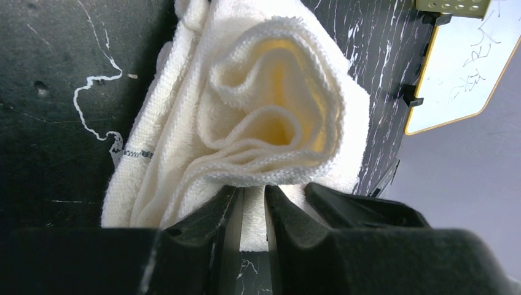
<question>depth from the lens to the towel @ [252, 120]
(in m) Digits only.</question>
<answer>0.109</answer>
